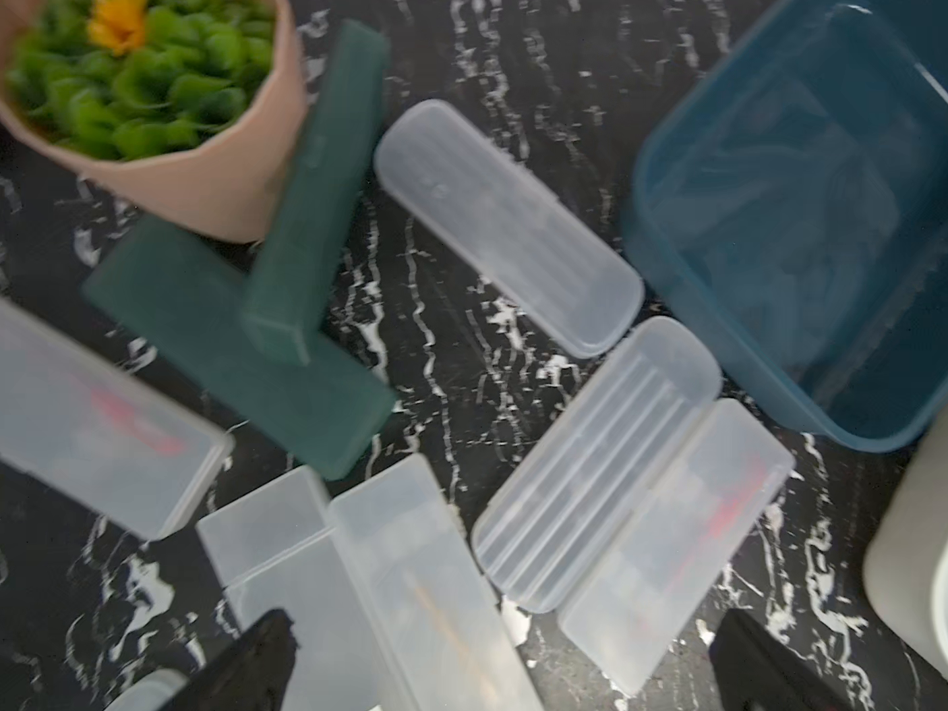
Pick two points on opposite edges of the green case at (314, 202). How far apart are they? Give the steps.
True span ≈ 19.7 cm
Edge pixels: (269, 357), (365, 27)
Apparent span = √((365 - 269)² + (357 - 27)²) = 344 px
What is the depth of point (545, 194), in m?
0.335
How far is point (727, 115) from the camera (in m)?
0.367
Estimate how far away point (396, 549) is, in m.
0.289
